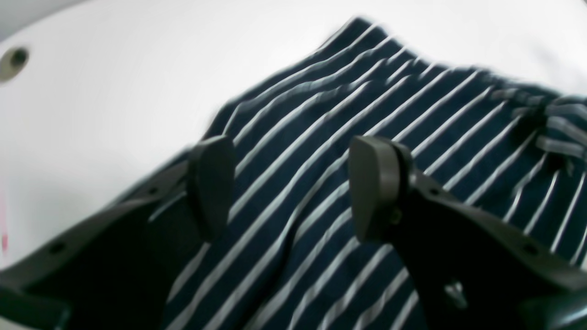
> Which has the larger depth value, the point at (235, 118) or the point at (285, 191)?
the point at (235, 118)
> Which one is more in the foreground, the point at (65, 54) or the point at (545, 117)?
the point at (545, 117)
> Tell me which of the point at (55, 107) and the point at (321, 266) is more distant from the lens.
the point at (55, 107)
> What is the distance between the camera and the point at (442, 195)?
7.5 centimeters
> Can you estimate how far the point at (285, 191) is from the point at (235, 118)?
12.0 centimeters
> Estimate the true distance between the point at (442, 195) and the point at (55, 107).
45.3 centimeters
